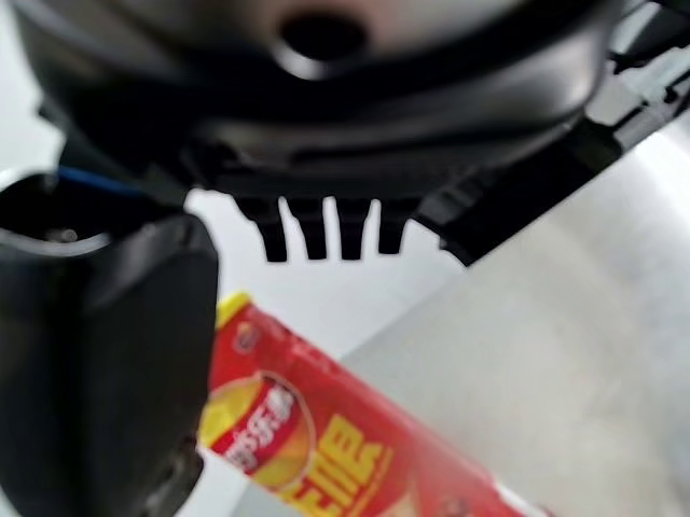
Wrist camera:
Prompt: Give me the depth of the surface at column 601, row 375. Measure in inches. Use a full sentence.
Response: The distance from the camera to the surface at column 601, row 375 is 9.2 in.

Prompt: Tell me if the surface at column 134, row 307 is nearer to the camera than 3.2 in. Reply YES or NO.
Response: YES

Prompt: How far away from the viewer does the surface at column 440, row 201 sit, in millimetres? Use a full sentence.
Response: The surface at column 440, row 201 sits 1021 mm from the camera.

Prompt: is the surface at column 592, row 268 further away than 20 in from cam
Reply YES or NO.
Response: NO

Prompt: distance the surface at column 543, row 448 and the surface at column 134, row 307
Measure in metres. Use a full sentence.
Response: Between the surface at column 543, row 448 and the surface at column 134, row 307, the distance is 0.277 m.

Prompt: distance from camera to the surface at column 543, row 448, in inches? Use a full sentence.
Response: The estimated depth of the surface at column 543, row 448 from the camera is 9.1 in.

